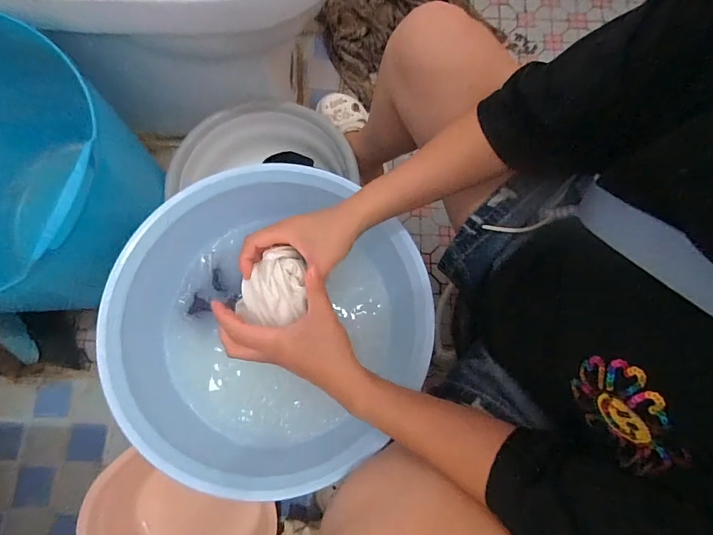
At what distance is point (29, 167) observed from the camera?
29.08 inches

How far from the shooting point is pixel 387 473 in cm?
37.0

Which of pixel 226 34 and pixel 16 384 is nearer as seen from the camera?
pixel 226 34

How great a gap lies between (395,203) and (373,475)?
265 millimetres

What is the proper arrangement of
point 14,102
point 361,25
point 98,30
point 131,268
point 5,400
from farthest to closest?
1. point 361,25
2. point 5,400
3. point 14,102
4. point 98,30
5. point 131,268

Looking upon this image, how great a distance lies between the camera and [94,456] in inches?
28.65

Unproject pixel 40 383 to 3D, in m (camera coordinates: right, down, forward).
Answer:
(-0.617, 0.226, 0.771)

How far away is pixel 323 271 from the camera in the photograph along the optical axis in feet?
1.291

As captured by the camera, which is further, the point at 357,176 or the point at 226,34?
the point at 357,176

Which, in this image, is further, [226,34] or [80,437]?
[80,437]

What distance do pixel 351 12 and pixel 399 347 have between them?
803mm

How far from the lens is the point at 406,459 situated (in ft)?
1.247

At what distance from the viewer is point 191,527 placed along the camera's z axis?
69.6 centimetres

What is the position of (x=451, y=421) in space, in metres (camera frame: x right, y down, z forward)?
(0.084, 0.137, 0.351)

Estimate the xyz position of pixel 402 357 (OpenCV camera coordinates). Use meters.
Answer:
(0.057, 0.113, 0.496)

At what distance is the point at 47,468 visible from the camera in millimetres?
730

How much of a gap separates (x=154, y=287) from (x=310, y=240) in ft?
1.016

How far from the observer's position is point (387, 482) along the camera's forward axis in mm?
360

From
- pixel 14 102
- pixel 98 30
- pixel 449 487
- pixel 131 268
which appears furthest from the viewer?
pixel 14 102

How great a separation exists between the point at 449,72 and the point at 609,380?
0.319m

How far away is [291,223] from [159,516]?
2.027ft

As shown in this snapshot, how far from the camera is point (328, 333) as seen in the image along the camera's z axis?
37.6 cm

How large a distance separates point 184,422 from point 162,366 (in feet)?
0.281
